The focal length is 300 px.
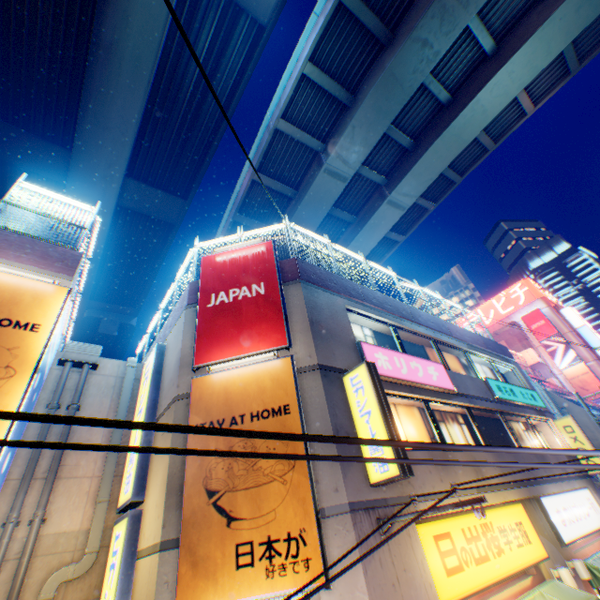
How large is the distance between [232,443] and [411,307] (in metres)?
9.88

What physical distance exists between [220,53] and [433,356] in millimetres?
18873

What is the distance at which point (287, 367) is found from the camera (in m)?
7.51

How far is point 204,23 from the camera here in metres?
14.9

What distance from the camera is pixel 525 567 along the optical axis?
25.7 ft

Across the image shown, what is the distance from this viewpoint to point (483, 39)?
15906 millimetres

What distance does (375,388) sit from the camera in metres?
6.97

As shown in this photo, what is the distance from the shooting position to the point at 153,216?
2219 cm

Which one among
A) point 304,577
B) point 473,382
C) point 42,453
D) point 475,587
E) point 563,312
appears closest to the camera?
point 304,577

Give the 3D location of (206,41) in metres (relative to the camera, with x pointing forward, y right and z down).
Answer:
(15.52, -4.82, -13.36)

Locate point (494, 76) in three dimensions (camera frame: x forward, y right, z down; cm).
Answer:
(1622, 1052, -1209)

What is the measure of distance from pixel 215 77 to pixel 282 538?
20.6 metres

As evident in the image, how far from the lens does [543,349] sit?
4391 centimetres

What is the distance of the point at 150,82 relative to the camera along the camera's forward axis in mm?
15078

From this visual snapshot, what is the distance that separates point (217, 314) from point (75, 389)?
536 cm

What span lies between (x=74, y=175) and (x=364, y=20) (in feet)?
59.1

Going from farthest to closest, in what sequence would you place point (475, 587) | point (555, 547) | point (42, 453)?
point (555, 547)
point (42, 453)
point (475, 587)

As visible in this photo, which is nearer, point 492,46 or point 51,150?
point 492,46

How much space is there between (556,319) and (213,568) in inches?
2153

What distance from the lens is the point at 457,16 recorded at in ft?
46.0

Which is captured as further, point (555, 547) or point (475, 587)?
point (555, 547)

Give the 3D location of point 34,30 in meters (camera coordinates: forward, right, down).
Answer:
(14.17, -12.56, -12.73)

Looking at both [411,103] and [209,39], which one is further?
[411,103]
